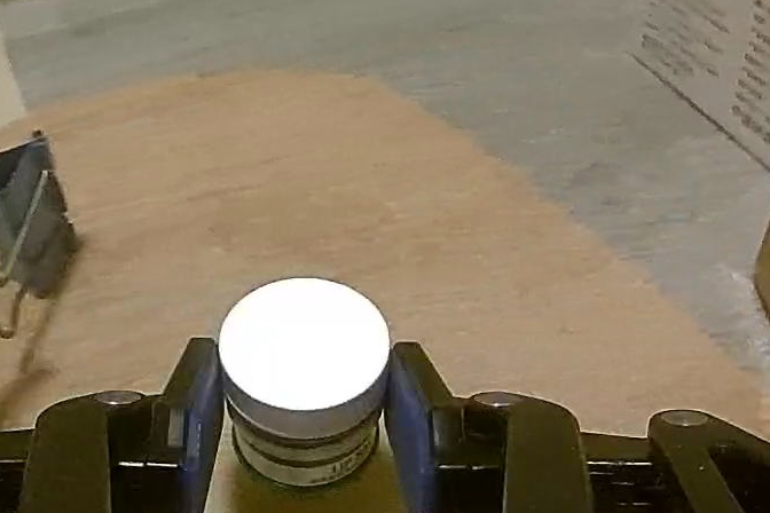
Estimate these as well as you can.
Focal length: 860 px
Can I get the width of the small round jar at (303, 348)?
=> ~0.024 m
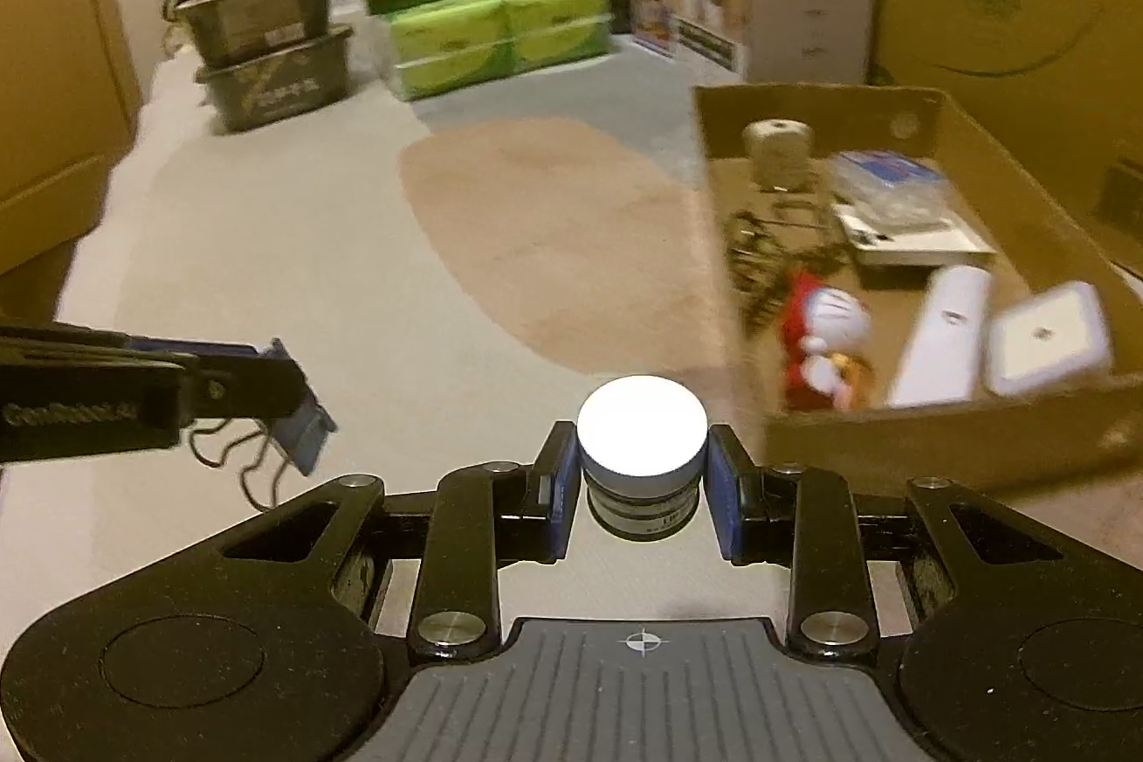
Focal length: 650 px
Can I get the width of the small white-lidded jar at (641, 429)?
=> ~0.024 m
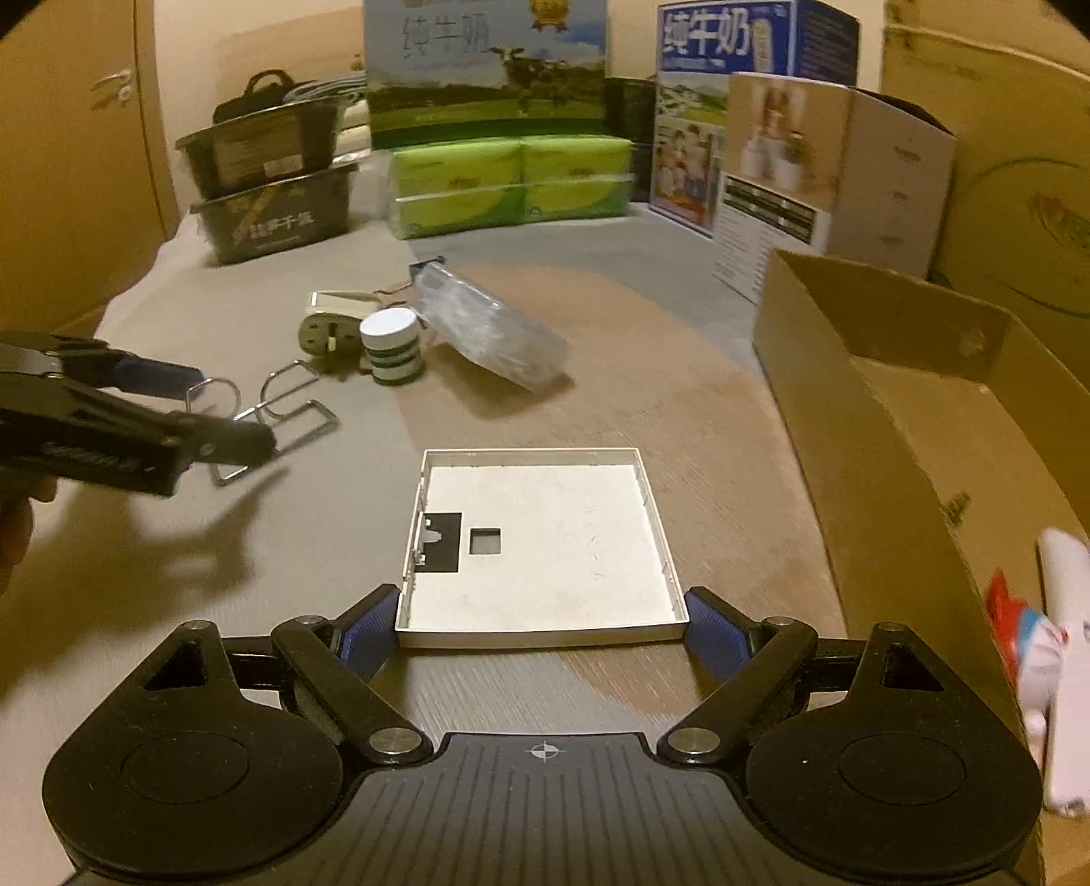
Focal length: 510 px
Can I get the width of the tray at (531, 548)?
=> ~0.082 m
